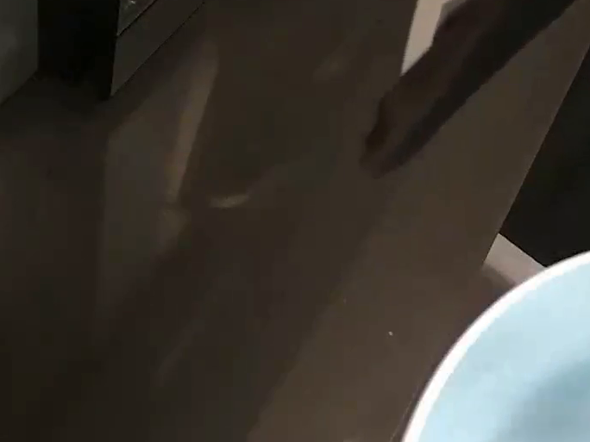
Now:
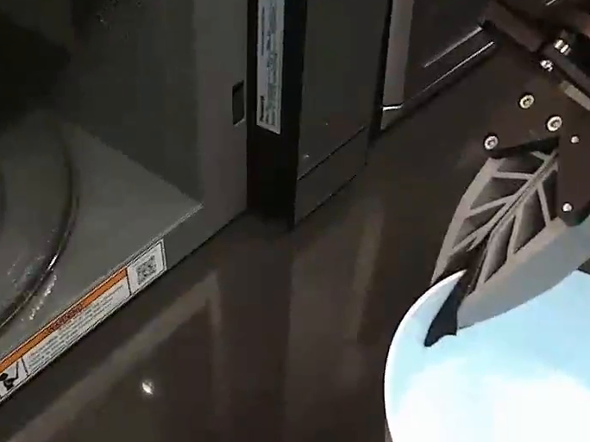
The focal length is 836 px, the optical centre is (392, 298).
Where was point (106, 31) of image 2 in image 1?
out of view
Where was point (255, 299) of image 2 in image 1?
[64, 208]
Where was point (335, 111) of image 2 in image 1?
out of view
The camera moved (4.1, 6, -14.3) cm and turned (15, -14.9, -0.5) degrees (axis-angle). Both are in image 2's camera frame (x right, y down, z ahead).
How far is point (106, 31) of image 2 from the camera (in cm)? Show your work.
Match in image 1: out of view, so can't triangulate
Estimated depth ≈ 48.4 cm
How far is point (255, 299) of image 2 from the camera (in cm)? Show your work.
Match in image 1: (64, 208)
Lens distortion: too large to triangulate
Estimated depth ≈ 54.4 cm
